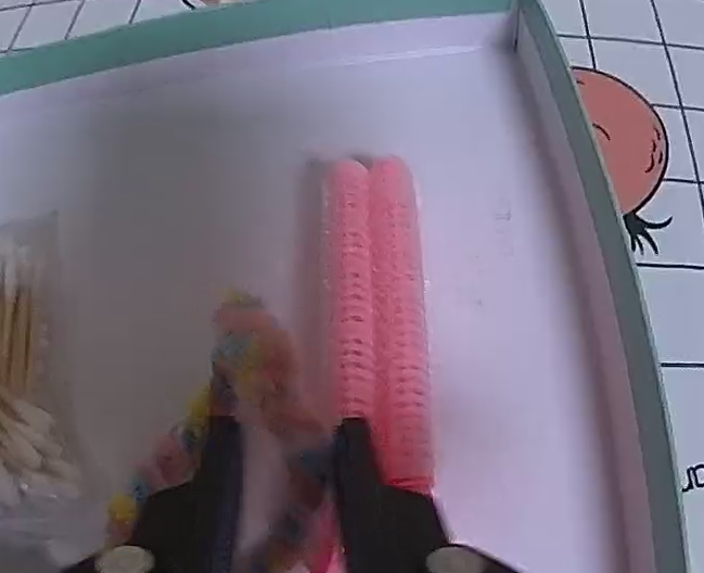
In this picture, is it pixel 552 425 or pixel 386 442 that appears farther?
pixel 552 425

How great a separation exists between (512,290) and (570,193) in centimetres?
3.2

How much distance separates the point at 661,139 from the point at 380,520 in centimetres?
16.0

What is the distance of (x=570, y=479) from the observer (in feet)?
0.51

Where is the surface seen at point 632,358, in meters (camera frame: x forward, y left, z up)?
(0.146, -0.066, -0.017)

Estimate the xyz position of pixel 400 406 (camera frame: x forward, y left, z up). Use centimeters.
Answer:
(14.2, -1.1, -2.6)

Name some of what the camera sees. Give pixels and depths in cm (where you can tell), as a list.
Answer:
- rainbow woven bracelet (242, 332)
- teal-rimmed white tray (594, 191): 16.1 cm

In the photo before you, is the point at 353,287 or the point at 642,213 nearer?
the point at 353,287

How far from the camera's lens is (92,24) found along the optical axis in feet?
0.80

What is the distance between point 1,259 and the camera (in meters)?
0.17

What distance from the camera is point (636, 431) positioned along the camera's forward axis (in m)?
0.14

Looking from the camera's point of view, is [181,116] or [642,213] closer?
[642,213]

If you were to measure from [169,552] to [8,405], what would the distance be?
0.10 m

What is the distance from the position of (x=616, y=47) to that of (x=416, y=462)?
0.528 ft

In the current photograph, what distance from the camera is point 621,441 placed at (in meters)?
0.15

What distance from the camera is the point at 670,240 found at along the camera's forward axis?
180 mm

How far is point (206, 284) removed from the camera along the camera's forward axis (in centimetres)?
18.5

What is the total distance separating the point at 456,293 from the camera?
17.7cm
